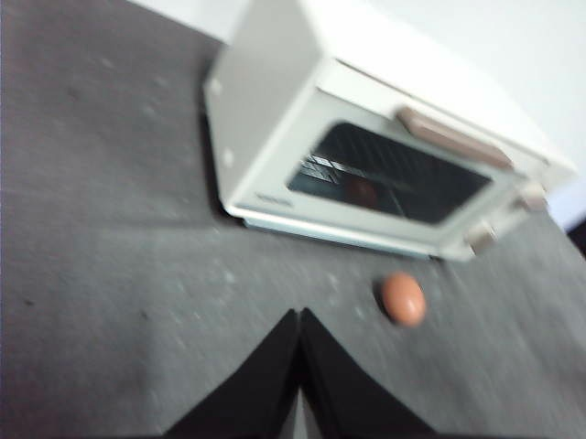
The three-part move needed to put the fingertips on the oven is 28 mm to the left, 35 mm up and 246 mm forward.
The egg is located 343 mm from the end effector's fingertips.
